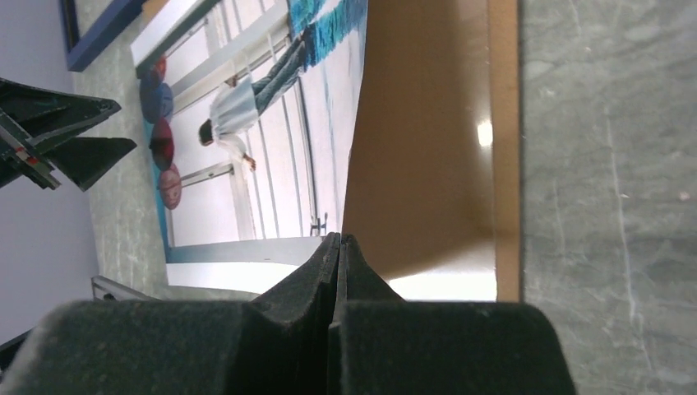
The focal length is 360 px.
Tell me how far into the scene the surface at column 570, row 156 sits, measured from the camera. Round it.
0.15 meters
Say which is more distant from the camera: the surface at column 505, row 73 or the surface at column 102, row 346.
the surface at column 505, row 73
depth from camera for the surface at column 417, row 294
Round it.
0.21 meters
Now determine: the surface at column 483, row 183 or the surface at column 639, row 221, which is farther from the camera?
the surface at column 483, row 183
Work out how far the surface at column 5, row 199 is from the camera's viewpoint. Round it.
0.59 meters
distance from the surface at column 5, row 199 to the surface at column 639, row 221? Round it.
0.83 meters
Calculate the distance from the surface at column 505, row 73 to the surface at column 570, row 156. Round it.
0.05 meters
